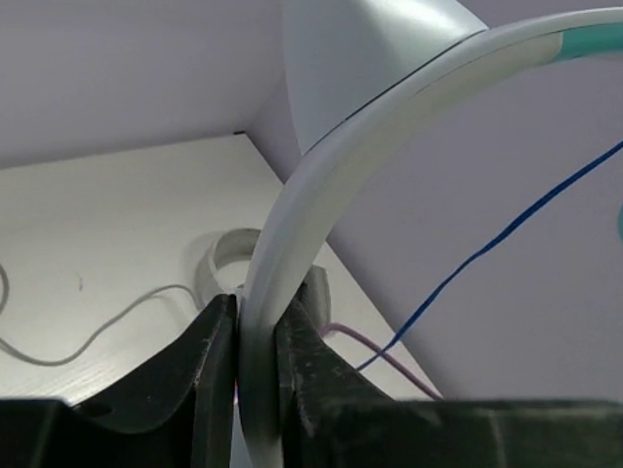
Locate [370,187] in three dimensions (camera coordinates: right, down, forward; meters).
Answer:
(0.097, -0.077, 0.914)

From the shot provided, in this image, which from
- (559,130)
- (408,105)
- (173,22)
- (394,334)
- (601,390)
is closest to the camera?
(408,105)

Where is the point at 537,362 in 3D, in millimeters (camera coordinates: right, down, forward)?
(335, 191, 822)

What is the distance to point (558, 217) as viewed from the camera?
75.2 centimetres

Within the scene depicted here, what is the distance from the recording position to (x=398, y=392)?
0.85 meters

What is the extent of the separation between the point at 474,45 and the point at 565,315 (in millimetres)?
759

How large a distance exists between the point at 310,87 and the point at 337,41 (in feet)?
0.04

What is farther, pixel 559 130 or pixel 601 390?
pixel 601 390

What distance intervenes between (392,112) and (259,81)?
0.85 m

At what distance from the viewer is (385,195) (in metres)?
0.90

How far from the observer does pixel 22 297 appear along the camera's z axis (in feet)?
1.93

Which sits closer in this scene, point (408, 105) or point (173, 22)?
point (408, 105)

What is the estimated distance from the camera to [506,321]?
0.83 meters

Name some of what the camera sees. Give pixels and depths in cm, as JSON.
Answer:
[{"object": "white headband", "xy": [385, 102], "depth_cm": 11.1}]

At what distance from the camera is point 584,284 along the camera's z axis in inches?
29.71

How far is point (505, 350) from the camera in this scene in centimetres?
84.6

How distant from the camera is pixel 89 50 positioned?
62.2cm

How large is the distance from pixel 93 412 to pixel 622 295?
0.79m
